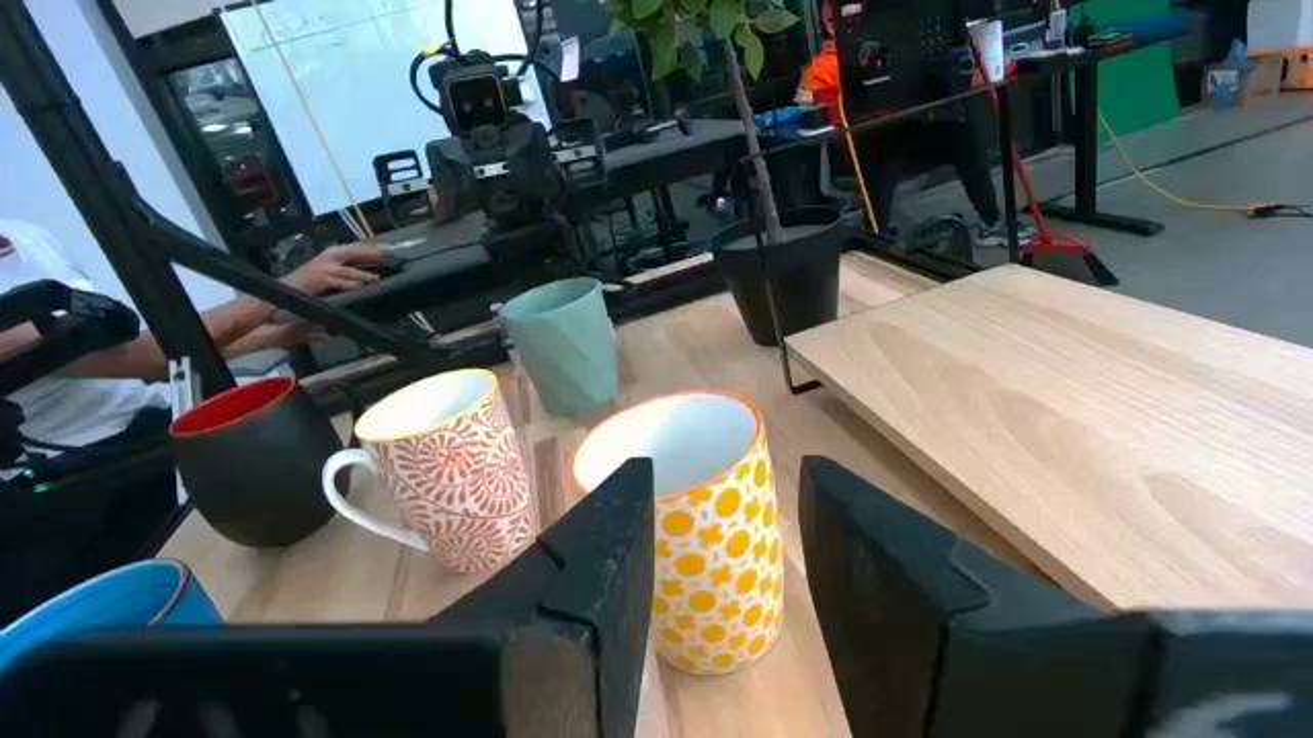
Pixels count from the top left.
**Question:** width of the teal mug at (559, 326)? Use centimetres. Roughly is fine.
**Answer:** 8

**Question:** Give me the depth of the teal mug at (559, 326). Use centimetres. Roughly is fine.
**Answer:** 54

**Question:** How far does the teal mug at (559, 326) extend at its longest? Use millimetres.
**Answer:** 123

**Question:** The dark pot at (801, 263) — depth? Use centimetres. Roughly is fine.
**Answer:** 54

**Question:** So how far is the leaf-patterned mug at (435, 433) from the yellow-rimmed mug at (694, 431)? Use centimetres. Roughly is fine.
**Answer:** 15

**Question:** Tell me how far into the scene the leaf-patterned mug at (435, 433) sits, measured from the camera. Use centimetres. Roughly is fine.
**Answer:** 36

